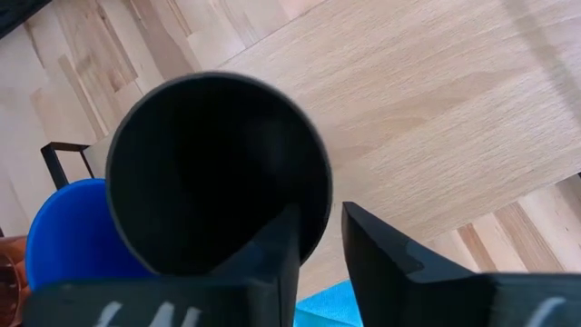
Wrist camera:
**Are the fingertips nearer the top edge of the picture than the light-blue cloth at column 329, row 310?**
Yes.

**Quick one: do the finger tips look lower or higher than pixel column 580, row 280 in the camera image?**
In the camera image, the finger tips appear higher than pixel column 580, row 280.

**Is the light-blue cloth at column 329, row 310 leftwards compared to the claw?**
no

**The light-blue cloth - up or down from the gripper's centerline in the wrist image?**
To point right at the light-blue cloth, the image-frame shift for the gripper is down.

